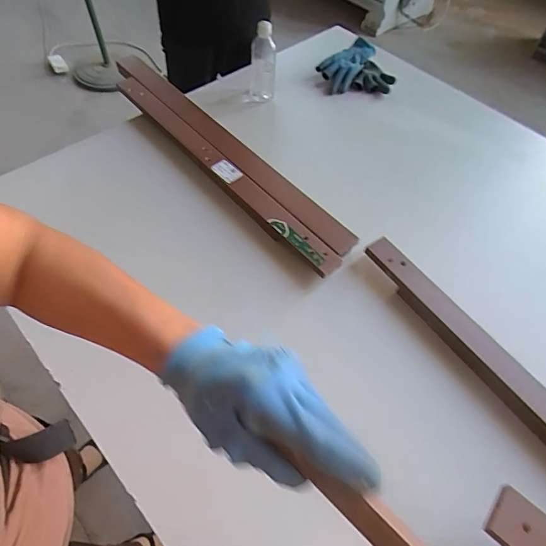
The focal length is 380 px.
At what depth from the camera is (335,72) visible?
106.7 cm

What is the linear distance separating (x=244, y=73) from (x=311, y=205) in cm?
51.7

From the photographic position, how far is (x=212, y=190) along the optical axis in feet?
2.806

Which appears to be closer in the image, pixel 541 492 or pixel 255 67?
pixel 541 492

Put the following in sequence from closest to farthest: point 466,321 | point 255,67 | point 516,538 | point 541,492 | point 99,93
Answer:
point 516,538, point 541,492, point 466,321, point 255,67, point 99,93

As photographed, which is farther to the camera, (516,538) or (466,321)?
(466,321)

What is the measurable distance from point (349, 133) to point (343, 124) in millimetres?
34

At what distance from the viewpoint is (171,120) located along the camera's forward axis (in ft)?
2.959

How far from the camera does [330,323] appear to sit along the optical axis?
69.0 cm

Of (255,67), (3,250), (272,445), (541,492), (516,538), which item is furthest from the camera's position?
(255,67)

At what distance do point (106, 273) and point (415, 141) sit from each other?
3.315 feet

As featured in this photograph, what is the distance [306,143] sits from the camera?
1.111m

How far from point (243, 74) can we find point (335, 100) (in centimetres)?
26.3

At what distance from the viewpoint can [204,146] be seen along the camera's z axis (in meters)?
0.857

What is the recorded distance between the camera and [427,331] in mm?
681

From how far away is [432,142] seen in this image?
1.082 meters

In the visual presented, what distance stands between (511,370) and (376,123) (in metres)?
0.749

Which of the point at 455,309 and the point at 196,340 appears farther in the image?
the point at 455,309

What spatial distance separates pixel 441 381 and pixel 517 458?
5.85 inches

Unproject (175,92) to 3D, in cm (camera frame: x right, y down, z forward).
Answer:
(-24.2, -44.7, 94.9)

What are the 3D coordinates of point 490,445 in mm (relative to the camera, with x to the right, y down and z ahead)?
(333, 265, 587)

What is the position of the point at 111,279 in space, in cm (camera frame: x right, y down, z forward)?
(-14.0, 0.6, 33.1)

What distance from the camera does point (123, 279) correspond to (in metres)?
0.339
